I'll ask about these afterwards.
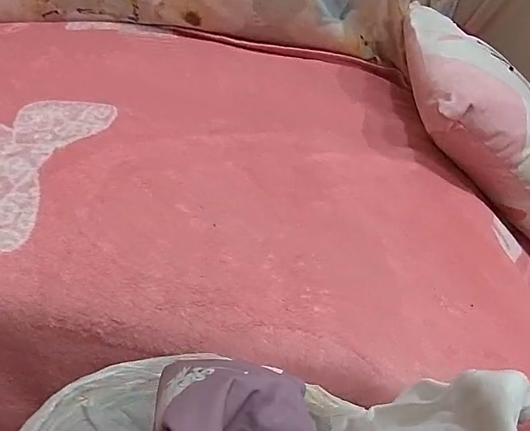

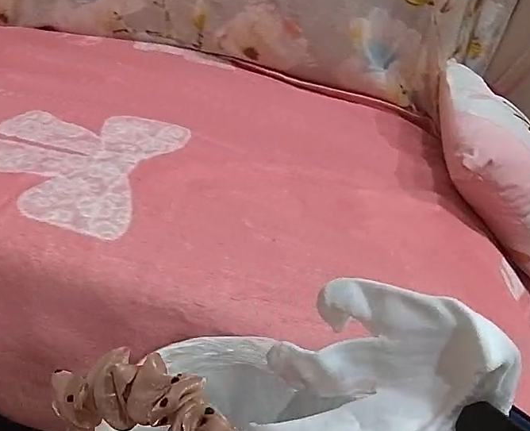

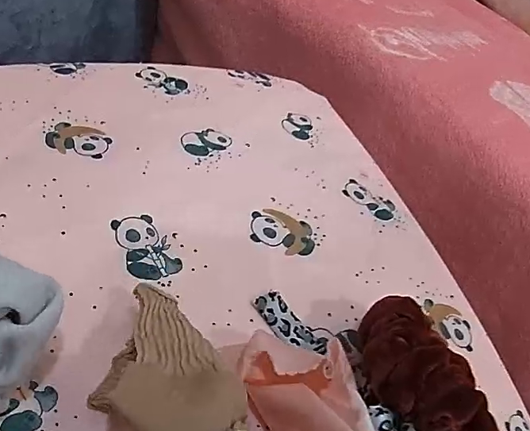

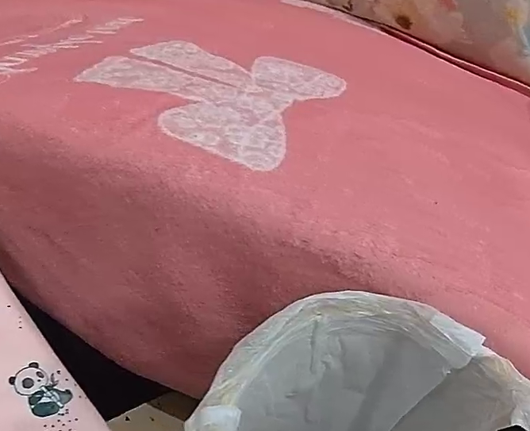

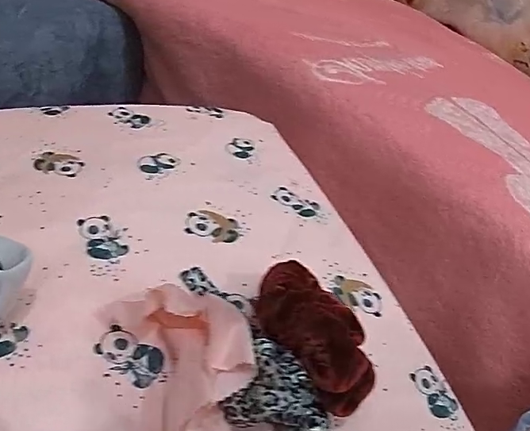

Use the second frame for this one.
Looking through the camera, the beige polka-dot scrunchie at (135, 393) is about 128 mm away.
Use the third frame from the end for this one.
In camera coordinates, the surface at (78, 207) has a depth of 208 mm.
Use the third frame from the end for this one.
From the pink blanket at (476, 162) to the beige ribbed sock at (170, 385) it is 314 mm.
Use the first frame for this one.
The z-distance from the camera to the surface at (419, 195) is 512 mm.
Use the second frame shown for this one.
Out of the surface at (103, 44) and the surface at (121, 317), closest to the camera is the surface at (121, 317).
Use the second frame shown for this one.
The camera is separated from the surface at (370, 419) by 154 mm.
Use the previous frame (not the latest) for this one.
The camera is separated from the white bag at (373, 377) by 348 mm.
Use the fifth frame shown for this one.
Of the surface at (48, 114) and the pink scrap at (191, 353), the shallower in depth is the pink scrap at (191, 353).
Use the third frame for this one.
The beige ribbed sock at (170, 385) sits 117 mm from the camera.
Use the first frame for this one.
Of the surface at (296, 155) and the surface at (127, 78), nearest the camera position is the surface at (296, 155).
